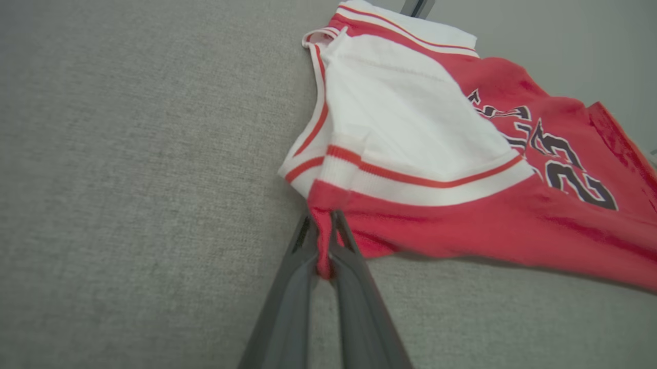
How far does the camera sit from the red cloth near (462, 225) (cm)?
14.0 centimetres
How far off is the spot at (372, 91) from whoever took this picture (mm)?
158 millimetres
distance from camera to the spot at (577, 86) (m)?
0.710 metres
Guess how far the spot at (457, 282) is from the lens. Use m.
0.129 metres
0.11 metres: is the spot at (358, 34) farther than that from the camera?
yes
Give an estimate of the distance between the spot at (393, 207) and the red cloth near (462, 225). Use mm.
46 millimetres
